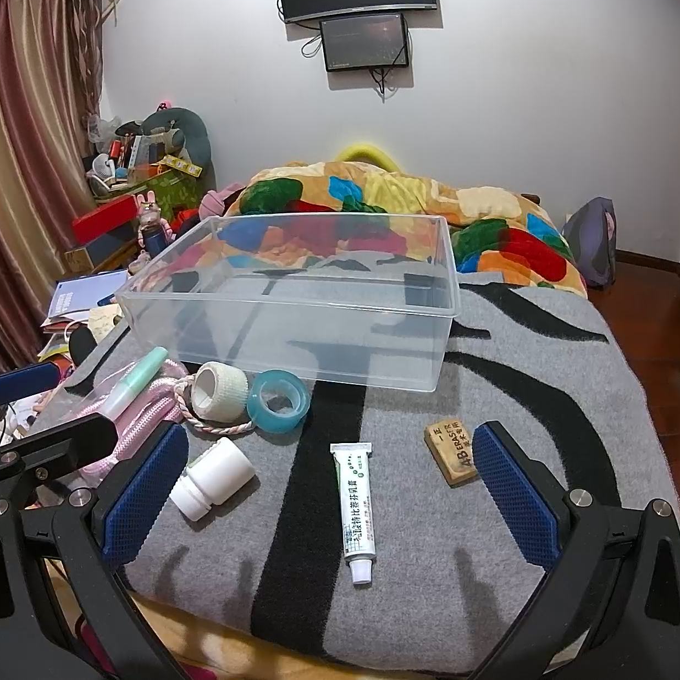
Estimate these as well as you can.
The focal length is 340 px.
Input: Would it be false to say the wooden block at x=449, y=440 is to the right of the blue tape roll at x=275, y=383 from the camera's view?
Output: no
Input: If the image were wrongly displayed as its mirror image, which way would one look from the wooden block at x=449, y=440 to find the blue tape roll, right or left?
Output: right
